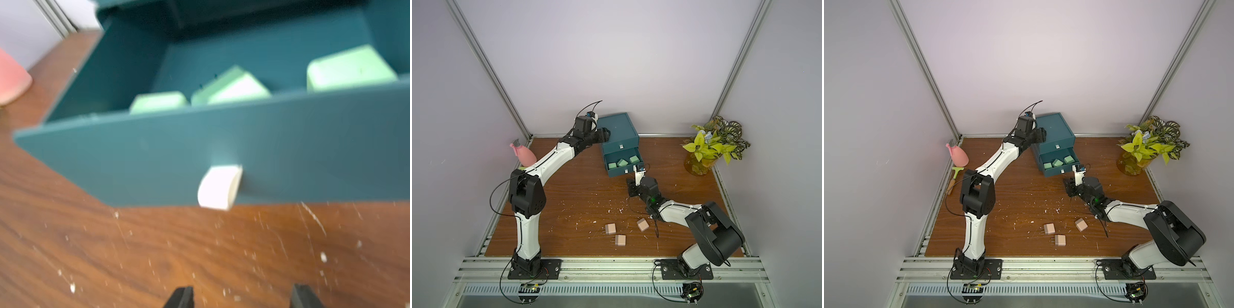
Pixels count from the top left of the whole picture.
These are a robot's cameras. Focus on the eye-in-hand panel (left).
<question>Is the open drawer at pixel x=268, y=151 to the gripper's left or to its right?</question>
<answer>right</answer>
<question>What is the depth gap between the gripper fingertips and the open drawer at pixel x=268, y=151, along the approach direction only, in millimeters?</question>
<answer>~26 mm</answer>
